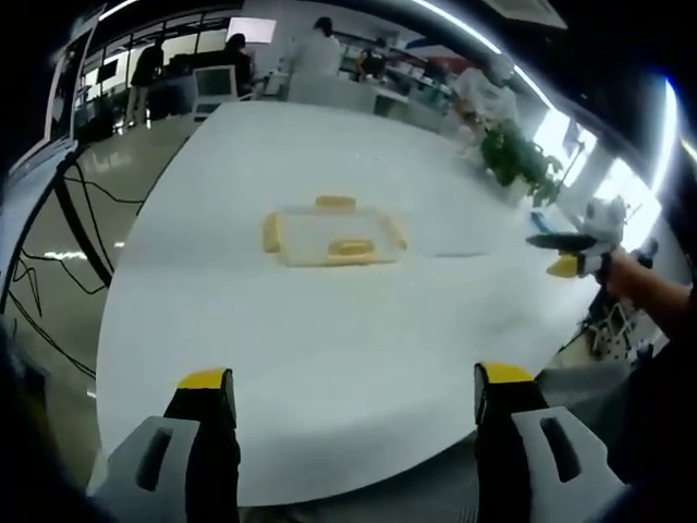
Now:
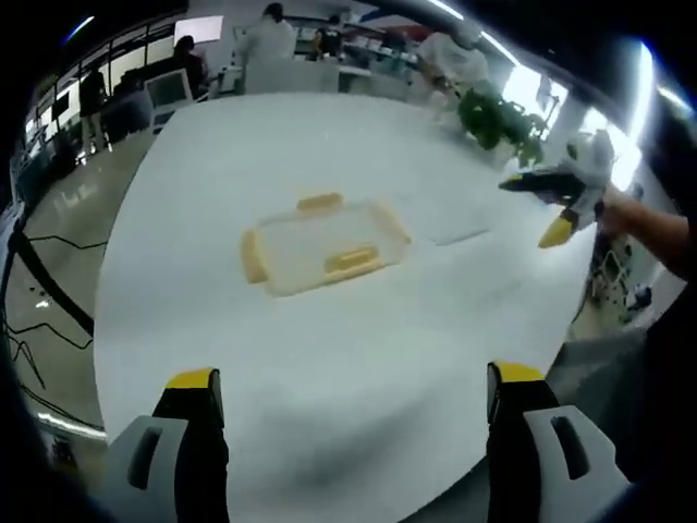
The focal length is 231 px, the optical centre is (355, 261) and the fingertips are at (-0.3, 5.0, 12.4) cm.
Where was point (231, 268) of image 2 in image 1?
[250, 238]
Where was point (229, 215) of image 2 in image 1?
[257, 198]
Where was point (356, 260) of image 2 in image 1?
[355, 250]
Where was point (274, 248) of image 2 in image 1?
[291, 229]
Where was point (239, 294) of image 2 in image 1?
[253, 259]
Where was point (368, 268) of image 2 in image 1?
[365, 260]
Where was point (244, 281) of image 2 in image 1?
[260, 249]
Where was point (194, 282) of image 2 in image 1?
[218, 242]
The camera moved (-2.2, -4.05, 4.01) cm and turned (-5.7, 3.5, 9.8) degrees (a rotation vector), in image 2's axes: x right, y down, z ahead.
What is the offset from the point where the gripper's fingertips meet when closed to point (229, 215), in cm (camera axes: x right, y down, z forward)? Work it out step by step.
Match in image 1: (257, 198)
Lens distortion: significant, but it mostly cancels in the depth
Without the rotation = (257, 198) rotated by (5.7, -3.5, -9.8) degrees = (225, 191)
Disparity in y = 191 − 215 = -24 px
Pixels from centre = 191 − 261 = -70 px
Depth = (focal length × move down − pixels from centre × move ahead) / disparity = (231 × (-4.05) − (-70) × 4.01) / (-24) = (-935.55 − (-280.7)) / (-24) = -654.85 / (-24) = 27.3 cm
Right of the camera ≈ -16.9 cm
Down from the camera ≈ -6.3 cm
Offset = (right, down, depth) − fingertips = (-16.9, -6.3, 27.3) − (-0.3, 5.0, 12.4) = (-16.6, -11.3, 14.9) cm
Between the fingers? no
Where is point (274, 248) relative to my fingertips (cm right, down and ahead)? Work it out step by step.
Match in image 1: (291, 229)
Lens distortion: small
Without the rotation = (291, 229) rotated by (5.7, -3.5, -9.8) degrees = (268, 218)
Disparity in y = 218 − 248 = -30 px
Pixels from centre = 218 − 261 = -43 px
Depth = (focal length × move down − pixels from centre × move ahead) / disparity = (231 × (-4.05) − (-43) × 4.01) / (-30) = (-935.55 − (-172.43)) / (-30) = -763.12 / (-30) = 25.4 cm
Right of the camera ≈ -9.3 cm
Down from the camera ≈ -1.6 cm
Offset = (right, down, depth) − fingertips = (-9.3, -1.6, 25.4) − (-0.3, 5.0, 12.4) = (-9.0, -6.6, 13.0) cm
Between the fingers? no
